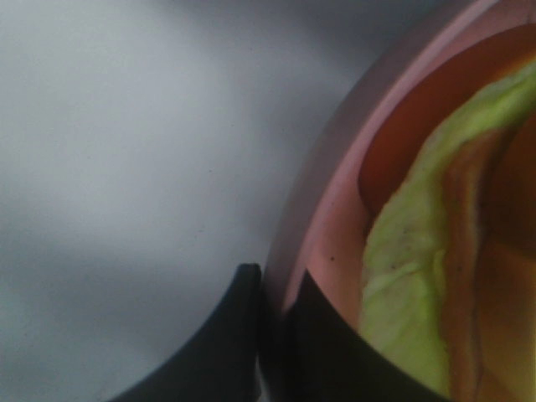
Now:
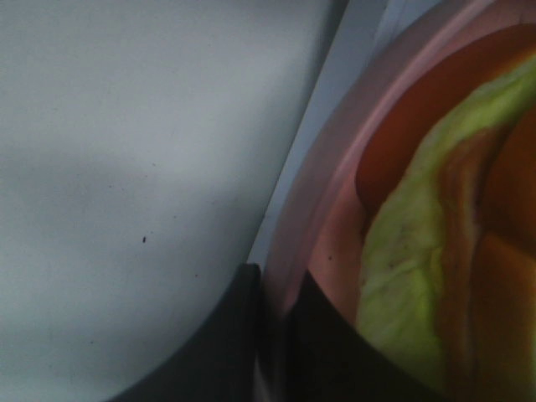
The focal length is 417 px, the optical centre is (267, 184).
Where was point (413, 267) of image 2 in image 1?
moved
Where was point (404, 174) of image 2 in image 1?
moved
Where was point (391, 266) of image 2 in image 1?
moved
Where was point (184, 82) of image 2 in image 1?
hidden
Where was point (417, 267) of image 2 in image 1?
moved
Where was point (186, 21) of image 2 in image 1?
hidden
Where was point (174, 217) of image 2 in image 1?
hidden
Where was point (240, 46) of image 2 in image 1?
hidden
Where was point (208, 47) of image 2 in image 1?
hidden
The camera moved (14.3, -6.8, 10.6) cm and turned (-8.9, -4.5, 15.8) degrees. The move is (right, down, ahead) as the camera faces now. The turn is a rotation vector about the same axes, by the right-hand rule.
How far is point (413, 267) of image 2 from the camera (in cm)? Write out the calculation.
Match in image 1: it moved, so can't triangulate
Estimated depth ≈ 10.8 cm
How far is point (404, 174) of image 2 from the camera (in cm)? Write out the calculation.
Match in image 1: it moved, so can't triangulate
Estimated depth ≈ 10.3 cm
